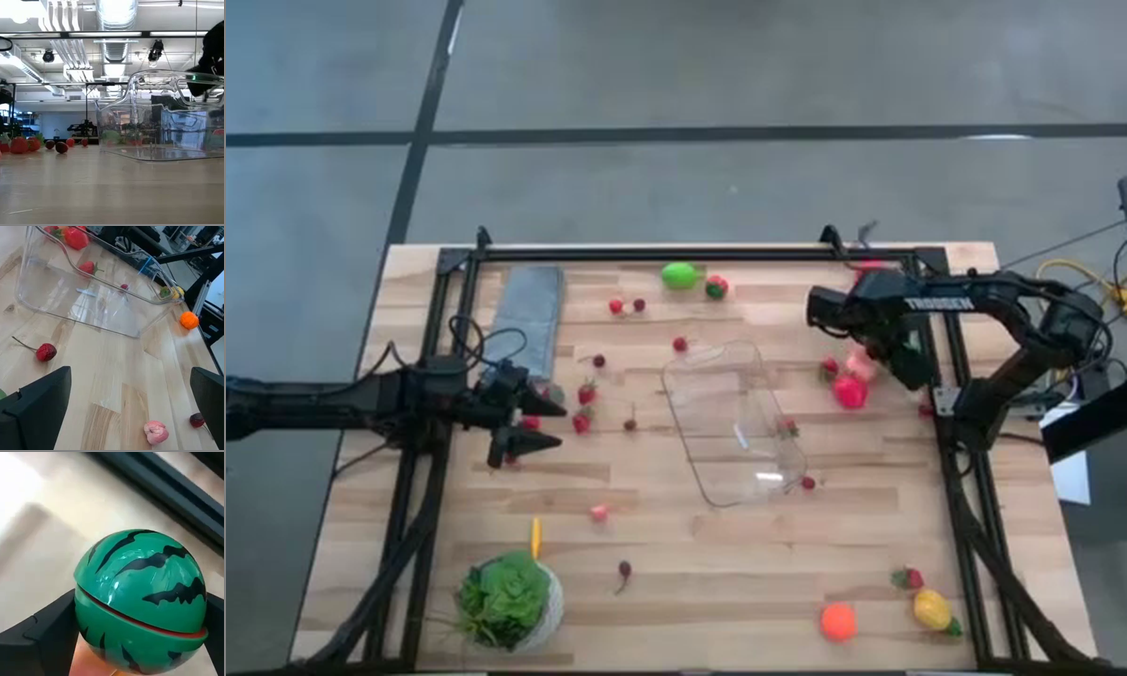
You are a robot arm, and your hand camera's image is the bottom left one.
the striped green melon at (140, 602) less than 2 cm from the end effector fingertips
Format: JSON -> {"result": false}
